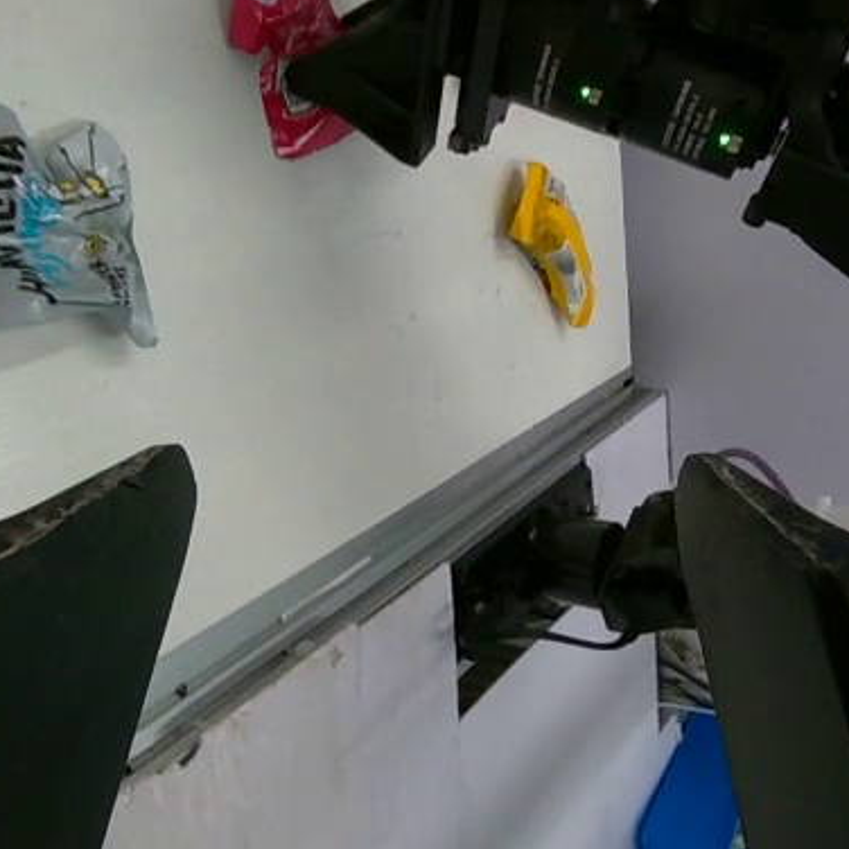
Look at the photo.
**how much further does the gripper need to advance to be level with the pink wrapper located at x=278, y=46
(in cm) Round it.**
Something like 28cm.

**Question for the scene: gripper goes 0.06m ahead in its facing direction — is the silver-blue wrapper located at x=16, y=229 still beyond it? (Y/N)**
Y

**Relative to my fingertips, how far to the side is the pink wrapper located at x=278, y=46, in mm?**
I'd say 78mm to the left.

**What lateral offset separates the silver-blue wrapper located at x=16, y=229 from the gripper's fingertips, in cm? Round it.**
Around 14cm to the left.

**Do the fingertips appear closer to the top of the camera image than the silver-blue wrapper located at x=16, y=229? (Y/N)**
N.

